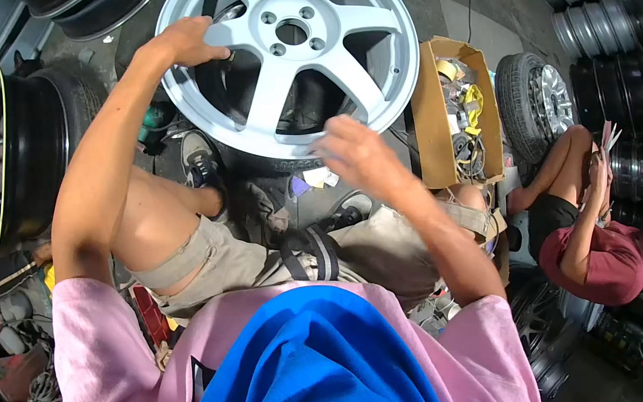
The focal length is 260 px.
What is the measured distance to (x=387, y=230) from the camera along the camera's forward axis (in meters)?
0.481

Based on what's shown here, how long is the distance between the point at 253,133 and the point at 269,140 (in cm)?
2.6

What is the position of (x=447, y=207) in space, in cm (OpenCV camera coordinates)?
(23.0, 1.1, 43.5)

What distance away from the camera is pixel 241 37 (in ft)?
1.115

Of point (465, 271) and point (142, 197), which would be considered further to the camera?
point (465, 271)

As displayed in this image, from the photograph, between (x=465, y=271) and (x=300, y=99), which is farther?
(x=300, y=99)

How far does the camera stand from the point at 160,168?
661mm

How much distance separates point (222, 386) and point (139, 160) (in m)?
0.692

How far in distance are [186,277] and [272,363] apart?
0.181 meters

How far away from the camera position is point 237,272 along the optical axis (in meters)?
0.379

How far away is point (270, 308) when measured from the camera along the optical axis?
0.843 feet

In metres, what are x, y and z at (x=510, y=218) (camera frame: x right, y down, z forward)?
(0.800, 0.068, 0.887)

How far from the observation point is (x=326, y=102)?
2.497 ft

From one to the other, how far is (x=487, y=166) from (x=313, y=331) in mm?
853

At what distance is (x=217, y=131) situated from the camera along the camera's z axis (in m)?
0.355

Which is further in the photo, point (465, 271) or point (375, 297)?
point (375, 297)

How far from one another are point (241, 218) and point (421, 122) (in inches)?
24.46

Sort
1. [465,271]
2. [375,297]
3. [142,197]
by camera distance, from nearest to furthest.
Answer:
[142,197] → [465,271] → [375,297]

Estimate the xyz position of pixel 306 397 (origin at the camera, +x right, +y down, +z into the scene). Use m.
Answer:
(-0.007, 0.140, 0.148)

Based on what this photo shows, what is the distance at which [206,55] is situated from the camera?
28.6 cm

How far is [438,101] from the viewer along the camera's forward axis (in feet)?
2.260

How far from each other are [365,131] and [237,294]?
0.287 m

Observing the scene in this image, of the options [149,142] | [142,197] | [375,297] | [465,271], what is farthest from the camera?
[149,142]
